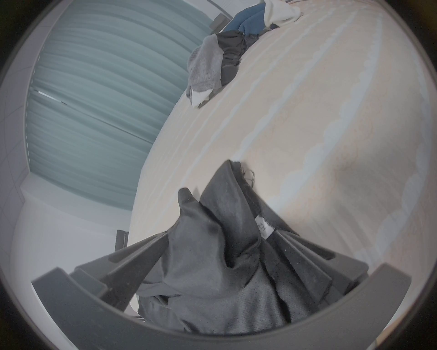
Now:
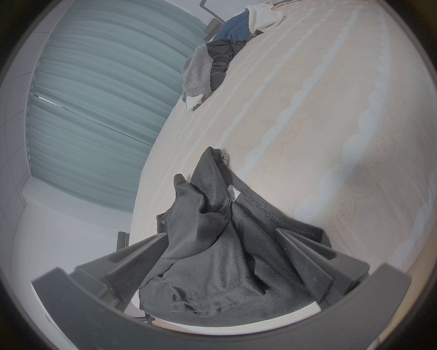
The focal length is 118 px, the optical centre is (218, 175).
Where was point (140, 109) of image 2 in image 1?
[141, 105]
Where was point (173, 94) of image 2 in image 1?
[176, 91]
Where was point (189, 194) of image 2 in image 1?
[200, 219]
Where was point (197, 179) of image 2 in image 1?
[210, 201]
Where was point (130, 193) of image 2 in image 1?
[130, 191]
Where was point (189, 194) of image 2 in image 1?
[199, 219]
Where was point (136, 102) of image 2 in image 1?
[137, 97]
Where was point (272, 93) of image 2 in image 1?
[310, 96]
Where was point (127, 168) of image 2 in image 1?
[127, 165]
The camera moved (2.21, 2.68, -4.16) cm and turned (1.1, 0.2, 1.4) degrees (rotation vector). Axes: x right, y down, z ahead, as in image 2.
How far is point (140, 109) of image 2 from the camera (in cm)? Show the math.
In image 1: (141, 105)
Lens distortion: too large to triangulate
Estimated depth ≈ 122.7 cm
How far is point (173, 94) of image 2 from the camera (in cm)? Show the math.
In image 1: (176, 91)
Lens distortion: too large to triangulate
Estimated depth ≈ 126.6 cm
